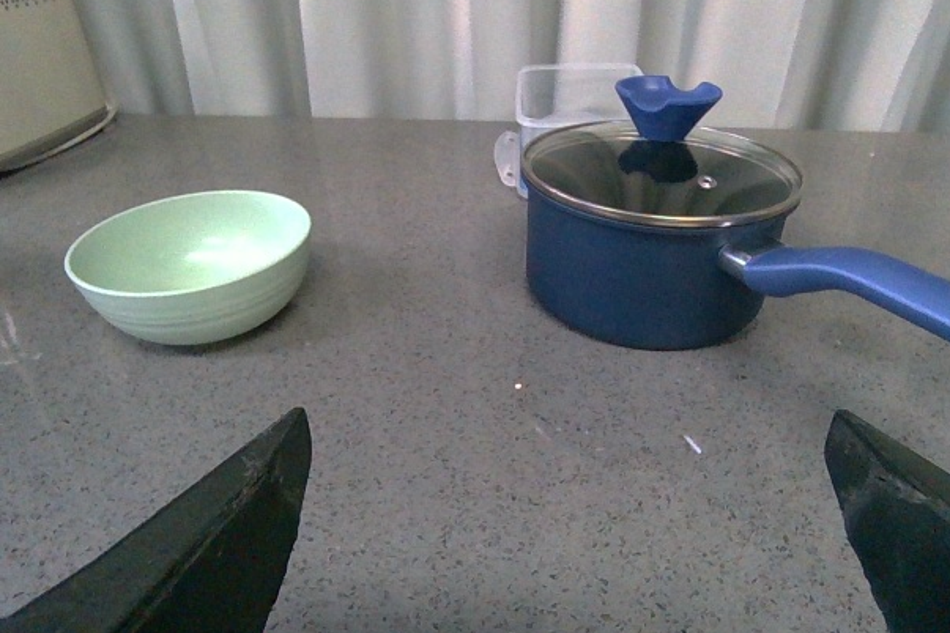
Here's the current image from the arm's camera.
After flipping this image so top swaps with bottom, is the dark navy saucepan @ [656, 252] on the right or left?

right

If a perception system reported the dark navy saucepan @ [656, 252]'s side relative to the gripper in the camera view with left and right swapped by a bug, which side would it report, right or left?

left

